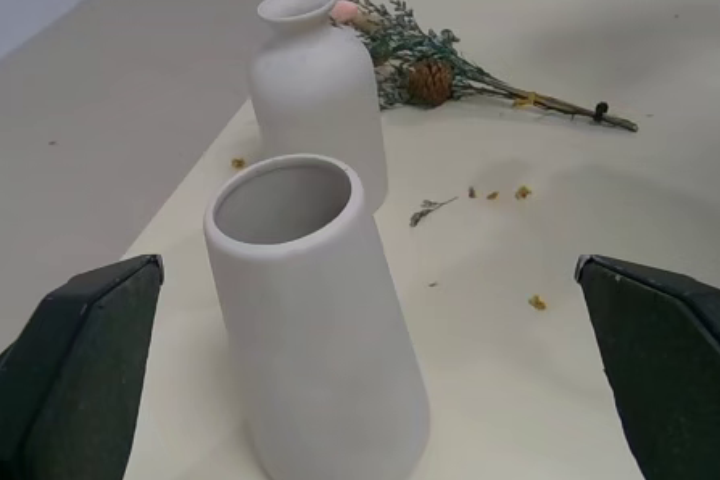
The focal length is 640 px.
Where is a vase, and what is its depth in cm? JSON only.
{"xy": [318, 340], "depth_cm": 21.5}
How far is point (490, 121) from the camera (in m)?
0.47
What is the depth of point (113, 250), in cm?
44.3
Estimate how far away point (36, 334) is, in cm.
7.2
